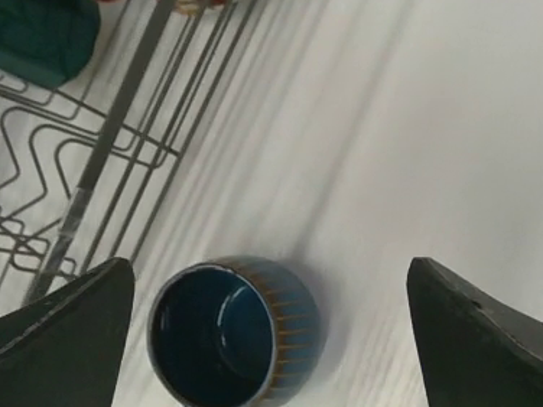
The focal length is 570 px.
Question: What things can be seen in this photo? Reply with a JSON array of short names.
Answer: ["blue cup", "metal wire rack", "dark green object", "white surface", "black gripper fingers"]

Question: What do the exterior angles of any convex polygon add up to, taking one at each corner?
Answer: They always add up to 360 degrees.

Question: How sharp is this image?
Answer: It is rather soft and slightly blurry, without much fine detail.

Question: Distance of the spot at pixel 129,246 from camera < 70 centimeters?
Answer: yes

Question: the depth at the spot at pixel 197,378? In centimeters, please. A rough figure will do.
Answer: ~31 centimeters

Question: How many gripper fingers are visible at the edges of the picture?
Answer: Two fingers

